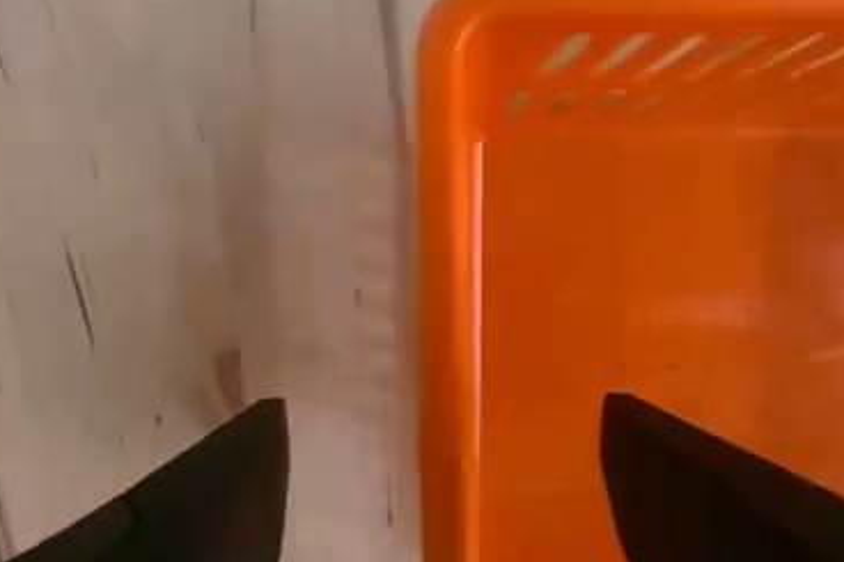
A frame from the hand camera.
I want to touch the red-orange basket seen at (764, 159). How should I move, in my own frame? A rough figure will do. Answer: 6cm to the right, then 3cm up, then 4cm forward
